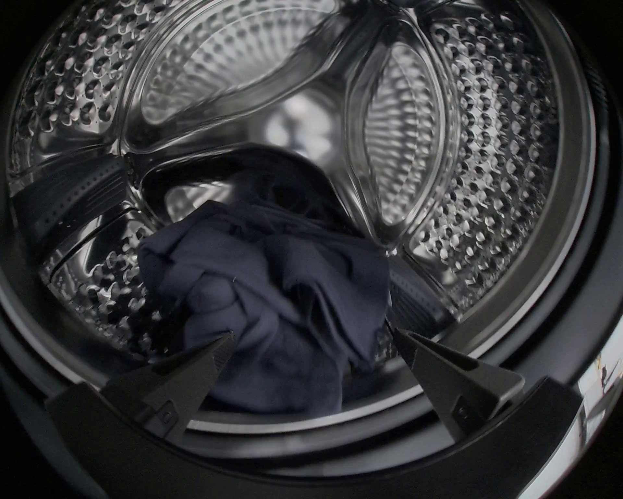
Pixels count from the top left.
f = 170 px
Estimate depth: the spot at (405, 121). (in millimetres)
~191 millimeters
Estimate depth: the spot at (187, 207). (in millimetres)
~205 millimeters
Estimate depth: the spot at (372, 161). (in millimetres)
~205 millimeters
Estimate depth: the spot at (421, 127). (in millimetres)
~200 millimeters
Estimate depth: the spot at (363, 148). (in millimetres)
~187 millimeters
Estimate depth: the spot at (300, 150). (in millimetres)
~172 millimeters
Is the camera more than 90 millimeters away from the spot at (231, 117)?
yes
